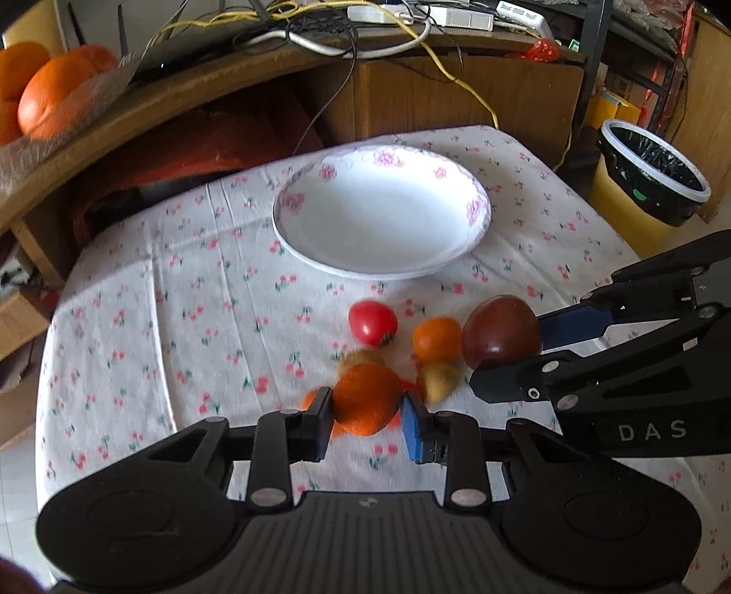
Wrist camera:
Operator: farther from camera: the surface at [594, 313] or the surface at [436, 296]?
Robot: the surface at [436, 296]
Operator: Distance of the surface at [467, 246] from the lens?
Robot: about 23.5 centimetres
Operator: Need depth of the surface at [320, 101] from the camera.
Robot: about 44.4 centimetres
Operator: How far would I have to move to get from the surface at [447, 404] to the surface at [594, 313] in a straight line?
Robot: about 10.6 centimetres
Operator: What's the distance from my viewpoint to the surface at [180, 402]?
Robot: about 20.0 centimetres
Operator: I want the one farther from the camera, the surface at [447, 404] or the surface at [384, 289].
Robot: the surface at [384, 289]
